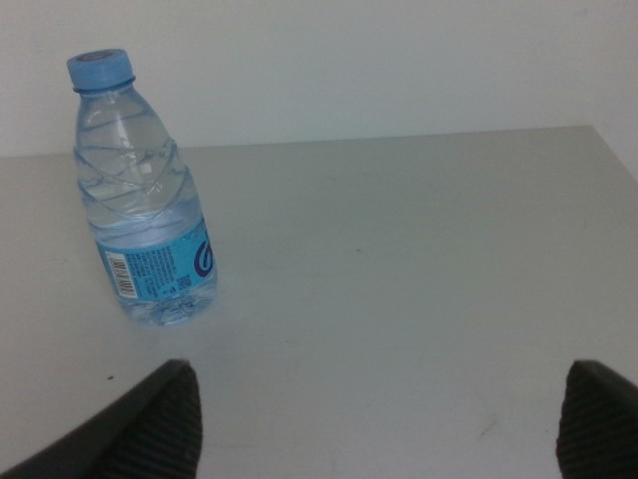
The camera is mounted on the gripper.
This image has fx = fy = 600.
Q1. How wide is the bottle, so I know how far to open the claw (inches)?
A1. 2.5

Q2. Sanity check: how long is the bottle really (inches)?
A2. 6.6

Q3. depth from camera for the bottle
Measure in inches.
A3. 13.3

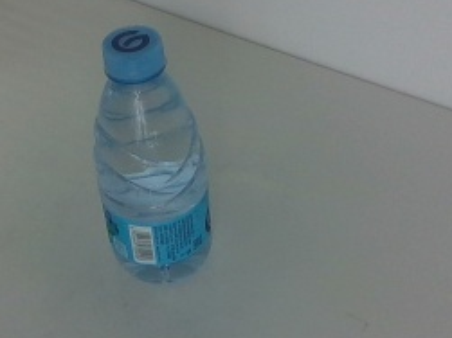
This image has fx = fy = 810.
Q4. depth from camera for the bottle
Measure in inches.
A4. 17.4

